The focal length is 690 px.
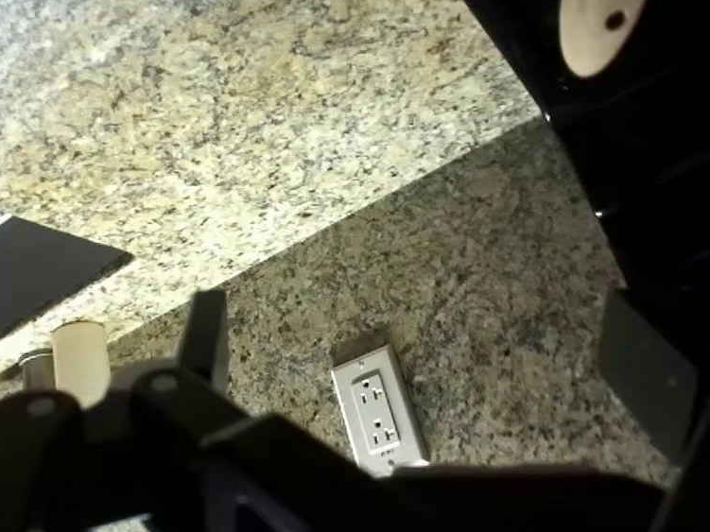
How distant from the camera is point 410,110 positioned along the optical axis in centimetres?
59.4

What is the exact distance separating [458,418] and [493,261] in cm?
14.4

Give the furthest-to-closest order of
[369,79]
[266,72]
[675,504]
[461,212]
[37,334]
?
[37,334] → [461,212] → [369,79] → [266,72] → [675,504]

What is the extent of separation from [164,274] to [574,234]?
0.418m

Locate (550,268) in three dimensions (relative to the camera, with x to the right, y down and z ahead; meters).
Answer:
(0.167, 0.002, 0.618)

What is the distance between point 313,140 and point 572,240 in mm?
238

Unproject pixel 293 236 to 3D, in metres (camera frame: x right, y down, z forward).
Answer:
(-0.067, -0.032, 0.744)

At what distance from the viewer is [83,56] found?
0.434 meters

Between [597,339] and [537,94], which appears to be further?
[597,339]

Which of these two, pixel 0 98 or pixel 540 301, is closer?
pixel 0 98

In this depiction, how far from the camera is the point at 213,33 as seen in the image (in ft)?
1.473

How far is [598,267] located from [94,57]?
0.428 meters

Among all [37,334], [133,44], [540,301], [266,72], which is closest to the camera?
[133,44]

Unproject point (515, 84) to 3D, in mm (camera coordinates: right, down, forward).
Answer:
(136, -155, 602)

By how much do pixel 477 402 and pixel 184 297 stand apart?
0.368m

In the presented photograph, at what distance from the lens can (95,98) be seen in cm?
47.3

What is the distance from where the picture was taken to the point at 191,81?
0.485 meters

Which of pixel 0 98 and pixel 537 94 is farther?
pixel 537 94

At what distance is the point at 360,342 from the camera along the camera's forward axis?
692 mm

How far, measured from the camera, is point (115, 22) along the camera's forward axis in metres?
0.417

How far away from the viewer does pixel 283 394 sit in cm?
72.3

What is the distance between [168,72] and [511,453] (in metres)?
0.412

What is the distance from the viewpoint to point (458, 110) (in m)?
0.613
